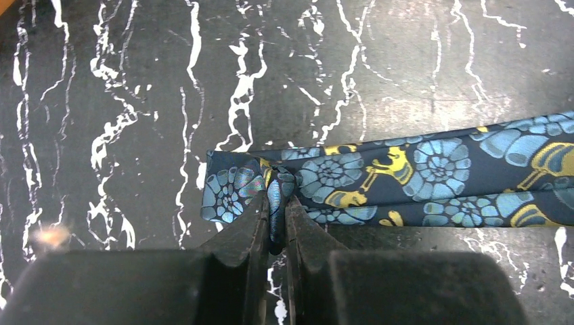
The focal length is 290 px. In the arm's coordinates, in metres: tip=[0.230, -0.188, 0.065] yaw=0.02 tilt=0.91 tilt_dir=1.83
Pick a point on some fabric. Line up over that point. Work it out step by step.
Fabric: at (484, 176)
Going straight down, the gripper lands at: (299, 191)
Offset right in the picture: about 0.103 m
Offset up in the picture: about 0.012 m
Picture right, in the arm's axes = (cos(yaw), sin(yaw)) = (cos(0.02), sin(0.02)) = (1.000, 0.020)
Picture up, in the arm's axes = (-sin(yaw), cos(yaw)) = (-0.020, 1.000)
Move = offset right * picture right + offset up * picture up = 0.103 * (1.000, 0.020) + 0.012 * (-0.020, 1.000) = (0.103, 0.014) m
New position = tip + move = (0.230, -0.188) + (0.103, 0.014) = (0.333, -0.174) m
Length of the move = sqrt(0.103^2 + 0.014^2) = 0.104 m
Lined up before moving (within 0.02 m)? 0.104 >= 0.02, so no
